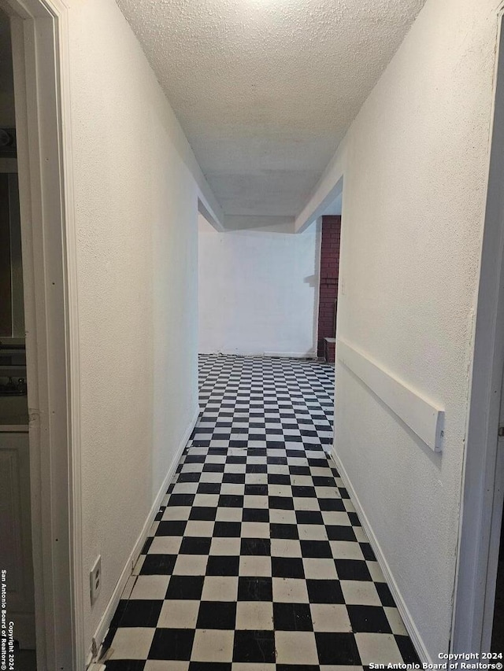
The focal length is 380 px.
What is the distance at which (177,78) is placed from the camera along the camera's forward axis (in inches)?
81.1

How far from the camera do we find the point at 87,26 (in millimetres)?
1229

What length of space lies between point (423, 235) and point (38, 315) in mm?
1355

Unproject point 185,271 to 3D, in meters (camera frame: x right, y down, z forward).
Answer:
(-0.53, -0.51, 3.04)

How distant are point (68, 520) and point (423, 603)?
126cm

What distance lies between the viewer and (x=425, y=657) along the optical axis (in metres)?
1.34

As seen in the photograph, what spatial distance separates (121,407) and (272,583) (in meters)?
1.06

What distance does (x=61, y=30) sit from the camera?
1064 mm

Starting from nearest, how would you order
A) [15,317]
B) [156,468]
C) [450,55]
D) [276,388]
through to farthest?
[450,55], [15,317], [156,468], [276,388]

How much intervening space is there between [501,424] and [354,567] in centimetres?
120

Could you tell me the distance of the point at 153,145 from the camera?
6.64 ft

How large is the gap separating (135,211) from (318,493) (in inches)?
81.2

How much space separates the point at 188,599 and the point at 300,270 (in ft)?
19.2

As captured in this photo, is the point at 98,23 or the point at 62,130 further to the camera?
the point at 98,23

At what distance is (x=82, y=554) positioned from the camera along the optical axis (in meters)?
1.26

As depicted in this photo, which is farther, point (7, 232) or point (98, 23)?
point (7, 232)

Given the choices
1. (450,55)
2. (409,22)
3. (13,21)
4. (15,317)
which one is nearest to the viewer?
(13,21)

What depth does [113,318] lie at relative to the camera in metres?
1.52

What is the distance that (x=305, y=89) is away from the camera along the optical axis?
2127 mm

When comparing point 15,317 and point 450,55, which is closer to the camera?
point 450,55

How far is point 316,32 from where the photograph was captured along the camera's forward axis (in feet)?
5.37

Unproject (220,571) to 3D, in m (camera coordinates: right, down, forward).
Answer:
(-0.15, 1.13, 1.82)

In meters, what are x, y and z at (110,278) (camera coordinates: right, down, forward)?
(-0.55, -0.22, 1.48)
